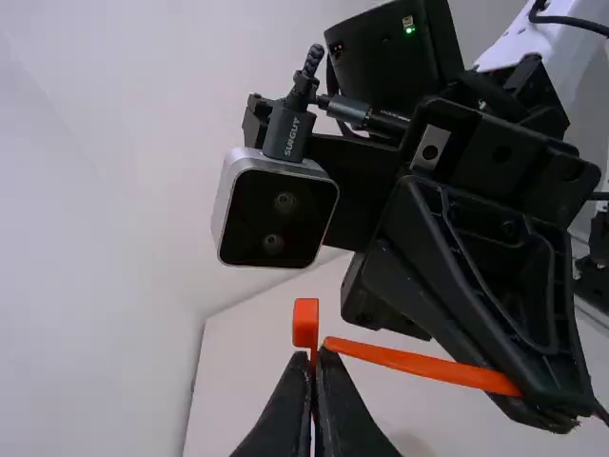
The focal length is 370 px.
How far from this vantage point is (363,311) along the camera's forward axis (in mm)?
163

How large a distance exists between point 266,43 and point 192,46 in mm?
153

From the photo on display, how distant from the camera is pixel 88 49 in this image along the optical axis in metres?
0.738

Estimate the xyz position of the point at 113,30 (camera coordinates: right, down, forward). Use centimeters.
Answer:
(-39.7, -40.1, 73.3)

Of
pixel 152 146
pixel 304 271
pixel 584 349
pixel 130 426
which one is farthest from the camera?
pixel 304 271

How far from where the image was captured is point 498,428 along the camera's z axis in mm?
455

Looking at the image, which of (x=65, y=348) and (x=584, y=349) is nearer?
(x=584, y=349)

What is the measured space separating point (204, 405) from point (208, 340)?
8.21 inches

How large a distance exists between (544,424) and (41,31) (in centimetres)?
96.1

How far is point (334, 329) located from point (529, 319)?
0.655 m

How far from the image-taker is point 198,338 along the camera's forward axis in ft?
3.029

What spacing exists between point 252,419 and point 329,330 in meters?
0.216

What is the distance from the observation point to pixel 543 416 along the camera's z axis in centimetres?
8.1

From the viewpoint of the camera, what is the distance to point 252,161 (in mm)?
132

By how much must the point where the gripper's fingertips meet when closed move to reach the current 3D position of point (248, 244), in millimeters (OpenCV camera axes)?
(-25, -30, 48)

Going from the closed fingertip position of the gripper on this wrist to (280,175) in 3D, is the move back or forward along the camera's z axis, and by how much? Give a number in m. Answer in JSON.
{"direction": "forward", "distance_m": 0.039}

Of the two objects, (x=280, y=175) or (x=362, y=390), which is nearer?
(x=280, y=175)

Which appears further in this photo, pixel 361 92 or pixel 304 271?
pixel 304 271

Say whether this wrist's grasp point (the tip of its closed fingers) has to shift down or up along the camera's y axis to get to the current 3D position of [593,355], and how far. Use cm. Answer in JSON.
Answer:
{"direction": "down", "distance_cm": 12.6}

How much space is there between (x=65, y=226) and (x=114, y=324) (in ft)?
0.638

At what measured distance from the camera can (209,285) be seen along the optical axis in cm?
97.9

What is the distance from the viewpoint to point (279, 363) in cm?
72.7

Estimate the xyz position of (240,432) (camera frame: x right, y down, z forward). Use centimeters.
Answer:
(-12.1, 33.5, 61.7)

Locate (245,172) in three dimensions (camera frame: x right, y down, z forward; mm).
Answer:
(-23, -21, 129)

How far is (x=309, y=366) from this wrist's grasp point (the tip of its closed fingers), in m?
0.012

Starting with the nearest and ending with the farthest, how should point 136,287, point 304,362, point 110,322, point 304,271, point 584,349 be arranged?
point 304,362
point 584,349
point 110,322
point 136,287
point 304,271

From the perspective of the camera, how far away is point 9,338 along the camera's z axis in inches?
17.87
